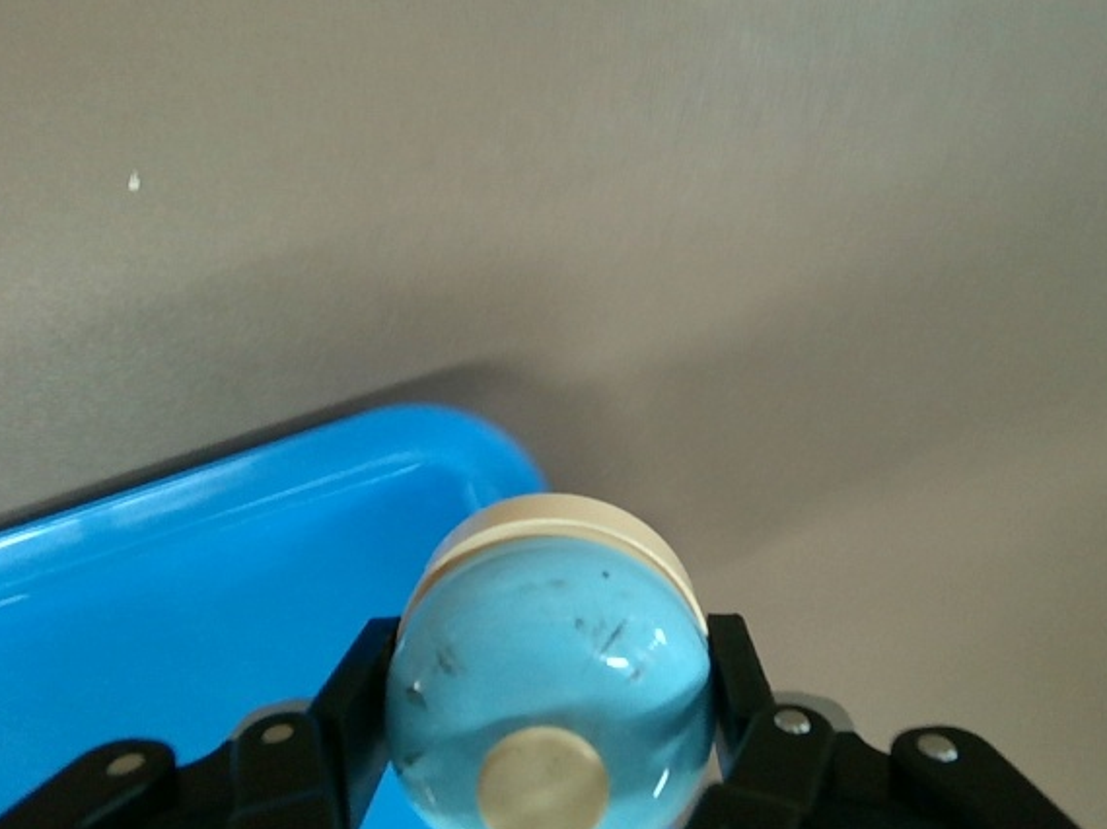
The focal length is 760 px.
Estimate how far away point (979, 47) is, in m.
0.217
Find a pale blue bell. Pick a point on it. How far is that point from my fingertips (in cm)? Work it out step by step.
Where the fingertips would meet: pixel (554, 647), depth ~ 16.4 cm
Pale blue bell: pixel (551, 652), depth ~ 11.4 cm
Forward = object depth - fingertip depth = 11.4 - 16.4 = -5.0 cm
Right of the fingertips ~ 0.3 cm
Down from the fingertips ~ -1.7 cm
Total distance = sqrt(forward**2 + right**2 + down**2) = sqrt((-5.0)**2 + 0.3**2 + (-1.7)**2) = 5.3 cm
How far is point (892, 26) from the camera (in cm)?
21.3
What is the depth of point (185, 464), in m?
0.218
